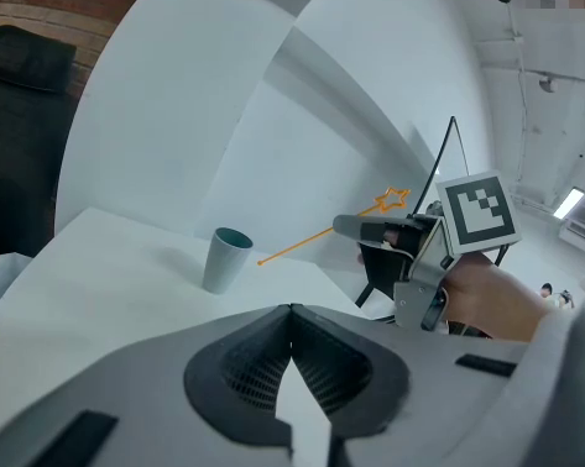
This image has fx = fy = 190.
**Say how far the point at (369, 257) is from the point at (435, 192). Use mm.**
It's about 910mm.

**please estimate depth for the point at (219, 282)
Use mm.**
It's 335mm away.

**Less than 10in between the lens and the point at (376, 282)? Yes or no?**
Yes

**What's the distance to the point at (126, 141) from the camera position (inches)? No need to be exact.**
Somewhere near 12in.

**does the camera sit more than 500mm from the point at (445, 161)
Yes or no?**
Yes

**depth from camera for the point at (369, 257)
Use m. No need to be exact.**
0.21m.

